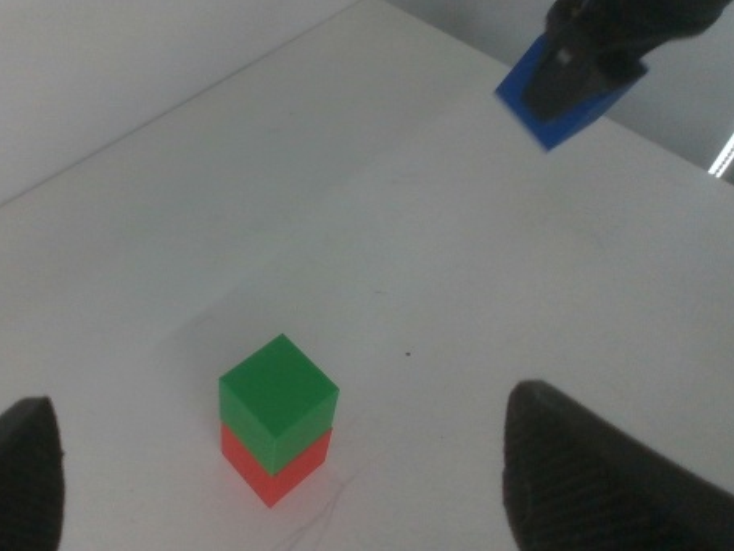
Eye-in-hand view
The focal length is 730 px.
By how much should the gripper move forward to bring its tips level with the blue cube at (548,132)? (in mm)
286 mm.

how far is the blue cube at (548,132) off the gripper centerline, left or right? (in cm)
Right by 14.7 cm.

